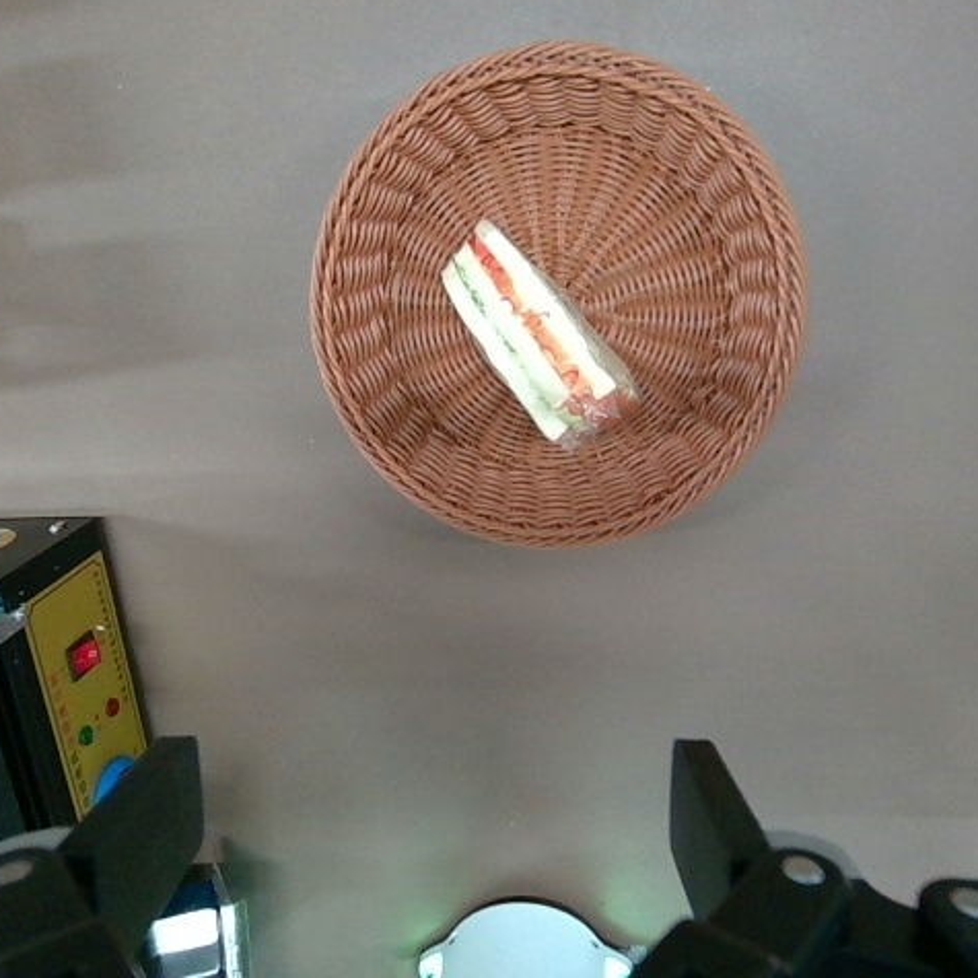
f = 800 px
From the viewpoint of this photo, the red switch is 0.567 m away.
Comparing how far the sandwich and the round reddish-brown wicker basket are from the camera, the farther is the round reddish-brown wicker basket.
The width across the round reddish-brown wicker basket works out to 0.290 m.
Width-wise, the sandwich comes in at 0.055 m.
